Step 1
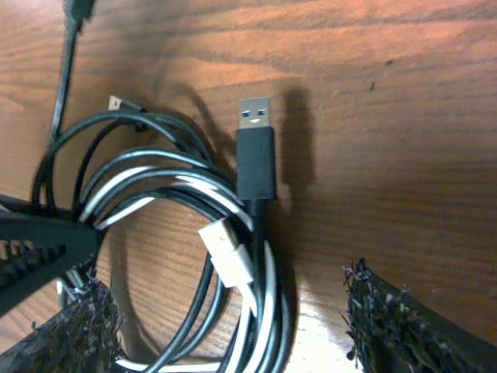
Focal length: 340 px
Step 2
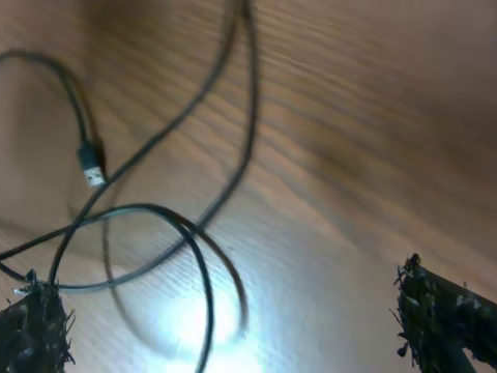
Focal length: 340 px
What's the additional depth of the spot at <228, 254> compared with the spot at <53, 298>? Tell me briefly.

Estimated 135 mm.

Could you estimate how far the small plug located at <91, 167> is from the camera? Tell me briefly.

Looks like 244 mm.

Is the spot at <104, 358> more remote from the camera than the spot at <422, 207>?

yes

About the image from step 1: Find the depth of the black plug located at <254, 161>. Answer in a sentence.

The camera is 122 mm from the black plug located at <254, 161>.

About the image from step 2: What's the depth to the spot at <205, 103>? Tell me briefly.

Approximately 233 mm.

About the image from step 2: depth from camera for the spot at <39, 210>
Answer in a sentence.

That's 262 mm.

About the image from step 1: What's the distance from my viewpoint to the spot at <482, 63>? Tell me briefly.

Looks like 115 mm.

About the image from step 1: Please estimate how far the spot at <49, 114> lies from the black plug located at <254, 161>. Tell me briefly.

Best guess: 228 mm.

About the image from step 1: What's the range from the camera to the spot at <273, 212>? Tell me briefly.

About 146 mm.

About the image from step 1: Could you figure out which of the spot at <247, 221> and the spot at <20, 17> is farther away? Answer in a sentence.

The spot at <20, 17> is the more distant one.

